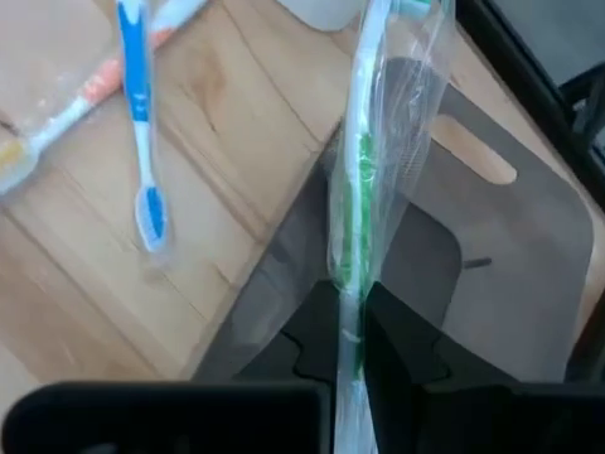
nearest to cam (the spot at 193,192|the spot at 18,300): the spot at 18,300
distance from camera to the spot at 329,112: 258 mm
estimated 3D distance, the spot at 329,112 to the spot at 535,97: 186 mm
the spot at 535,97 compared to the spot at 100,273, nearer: the spot at 100,273
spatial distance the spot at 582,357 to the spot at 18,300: 342 mm
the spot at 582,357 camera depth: 282 mm
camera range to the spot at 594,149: 321 mm
